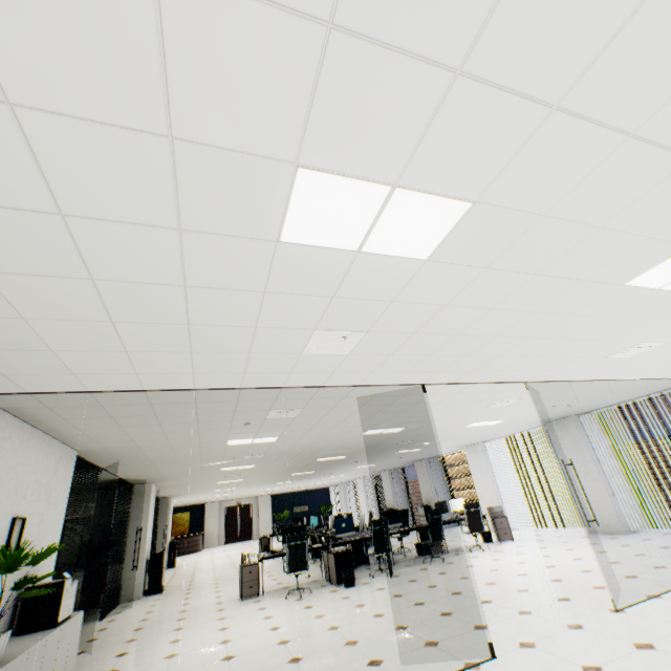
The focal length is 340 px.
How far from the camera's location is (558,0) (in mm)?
1093

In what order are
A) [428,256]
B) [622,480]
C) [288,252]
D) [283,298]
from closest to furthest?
1. [288,252]
2. [428,256]
3. [283,298]
4. [622,480]

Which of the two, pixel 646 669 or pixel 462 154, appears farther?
pixel 646 669

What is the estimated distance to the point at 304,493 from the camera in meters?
28.7

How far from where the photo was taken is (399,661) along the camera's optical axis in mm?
3729

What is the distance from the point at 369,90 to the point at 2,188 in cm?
156

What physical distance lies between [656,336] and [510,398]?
2658 millimetres

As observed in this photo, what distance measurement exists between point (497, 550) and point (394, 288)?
9.37m

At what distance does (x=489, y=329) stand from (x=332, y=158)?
2.58m

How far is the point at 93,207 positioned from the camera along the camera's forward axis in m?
1.54

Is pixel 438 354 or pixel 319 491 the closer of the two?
pixel 438 354

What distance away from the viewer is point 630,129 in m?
1.56

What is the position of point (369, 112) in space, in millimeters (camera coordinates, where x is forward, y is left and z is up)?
(1330, -135, 883)

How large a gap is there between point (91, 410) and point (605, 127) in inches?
202

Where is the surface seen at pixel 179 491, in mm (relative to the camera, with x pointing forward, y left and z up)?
(14445, 6704, -6704)

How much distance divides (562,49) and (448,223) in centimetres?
85

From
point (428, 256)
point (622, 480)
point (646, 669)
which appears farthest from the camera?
point (622, 480)

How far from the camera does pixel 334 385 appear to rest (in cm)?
434

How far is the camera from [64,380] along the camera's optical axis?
10.3 ft

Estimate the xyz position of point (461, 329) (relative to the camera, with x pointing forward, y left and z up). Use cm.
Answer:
(331, -125, 6)

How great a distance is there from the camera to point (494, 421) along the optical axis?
29.1ft

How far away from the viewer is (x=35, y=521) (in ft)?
14.2

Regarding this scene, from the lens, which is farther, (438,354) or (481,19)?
(438,354)
